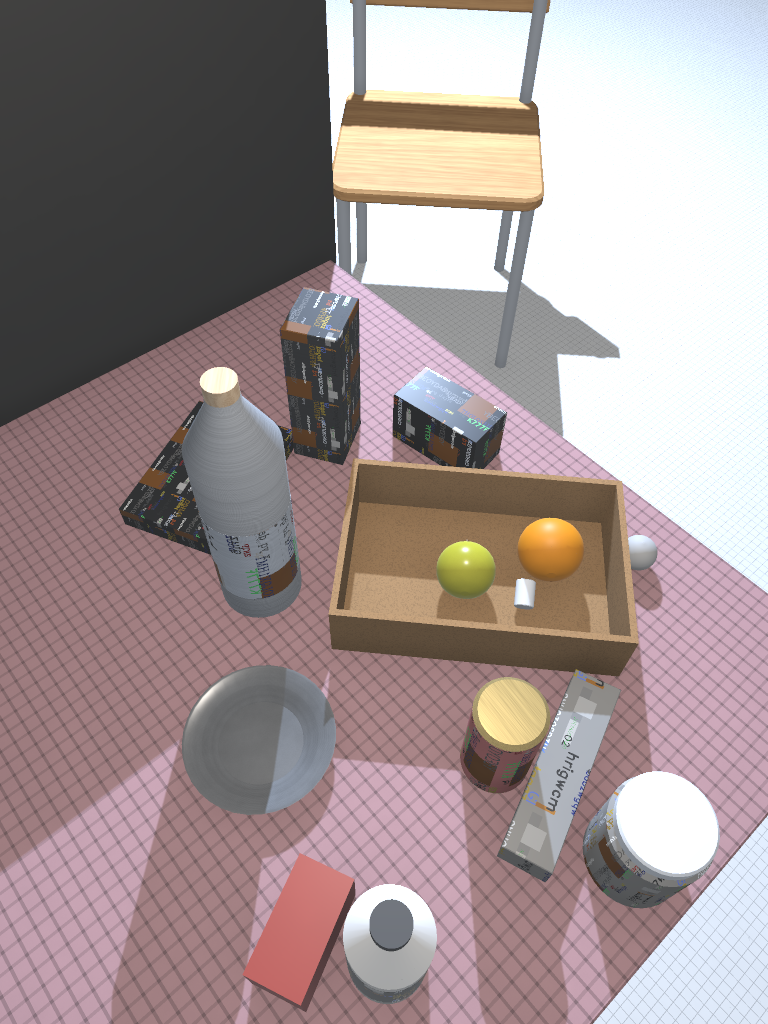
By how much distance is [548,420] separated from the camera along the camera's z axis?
72.94 inches

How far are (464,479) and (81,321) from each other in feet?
1.712

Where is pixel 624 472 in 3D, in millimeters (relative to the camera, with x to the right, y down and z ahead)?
(536, -88, 1763)

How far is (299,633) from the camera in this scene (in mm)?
844

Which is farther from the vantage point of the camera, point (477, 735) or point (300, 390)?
point (300, 390)

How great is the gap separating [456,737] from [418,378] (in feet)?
1.408

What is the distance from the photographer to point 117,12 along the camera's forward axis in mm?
793

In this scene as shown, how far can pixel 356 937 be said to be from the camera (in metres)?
0.559

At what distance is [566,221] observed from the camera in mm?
2321

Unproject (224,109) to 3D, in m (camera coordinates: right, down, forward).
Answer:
(-0.189, -0.478, 0.940)

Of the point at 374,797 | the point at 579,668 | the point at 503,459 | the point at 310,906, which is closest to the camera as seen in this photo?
the point at 310,906

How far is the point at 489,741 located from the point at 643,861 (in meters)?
0.144

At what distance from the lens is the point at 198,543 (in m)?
0.889

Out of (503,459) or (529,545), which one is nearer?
(529,545)

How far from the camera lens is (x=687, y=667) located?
32.54 inches

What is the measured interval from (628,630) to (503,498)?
0.216 metres

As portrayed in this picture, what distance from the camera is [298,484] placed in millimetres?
962

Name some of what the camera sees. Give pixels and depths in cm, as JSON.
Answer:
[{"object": "block", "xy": [301, 932], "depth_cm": 62.0}, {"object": "box", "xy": [559, 777], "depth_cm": 72.1}]
